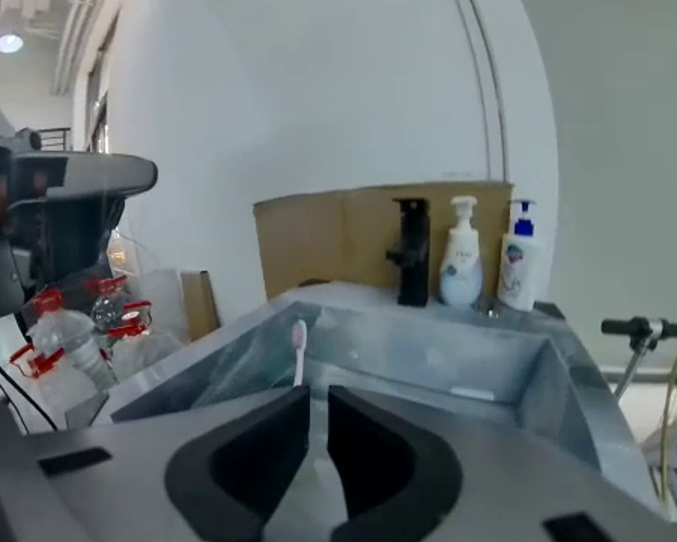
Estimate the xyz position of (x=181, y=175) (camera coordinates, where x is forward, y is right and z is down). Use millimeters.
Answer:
(755, -633, -395)

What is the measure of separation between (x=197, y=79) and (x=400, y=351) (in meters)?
1.060

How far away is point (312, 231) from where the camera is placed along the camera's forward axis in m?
0.536

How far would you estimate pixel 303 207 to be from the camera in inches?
20.98

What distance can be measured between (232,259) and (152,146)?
2.586 feet

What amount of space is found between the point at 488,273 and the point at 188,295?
1.093m

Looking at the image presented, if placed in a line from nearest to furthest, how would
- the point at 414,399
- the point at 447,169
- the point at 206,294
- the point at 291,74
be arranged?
the point at 414,399 < the point at 447,169 < the point at 291,74 < the point at 206,294

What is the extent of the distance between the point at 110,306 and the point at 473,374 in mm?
1176

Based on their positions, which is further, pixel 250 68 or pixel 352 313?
pixel 250 68

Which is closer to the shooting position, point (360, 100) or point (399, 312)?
point (399, 312)

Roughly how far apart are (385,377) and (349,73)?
627 mm

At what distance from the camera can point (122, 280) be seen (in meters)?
0.716

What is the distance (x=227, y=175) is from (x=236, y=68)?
0.346 m

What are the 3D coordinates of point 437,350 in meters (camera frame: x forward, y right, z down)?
(0.325, 0.151, 0.119)

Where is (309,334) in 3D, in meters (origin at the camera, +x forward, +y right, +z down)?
(0.439, -0.057, 0.128)

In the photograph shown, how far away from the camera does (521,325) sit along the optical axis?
0.911 ft

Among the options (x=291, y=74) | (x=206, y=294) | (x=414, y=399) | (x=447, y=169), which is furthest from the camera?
(x=206, y=294)

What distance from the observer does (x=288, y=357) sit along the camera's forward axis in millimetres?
418

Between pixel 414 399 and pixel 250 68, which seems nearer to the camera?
pixel 414 399

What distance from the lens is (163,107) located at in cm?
71.3

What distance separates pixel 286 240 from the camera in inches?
22.93

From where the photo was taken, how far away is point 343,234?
1.632 feet

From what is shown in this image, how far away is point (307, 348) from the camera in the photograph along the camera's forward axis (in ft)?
1.483
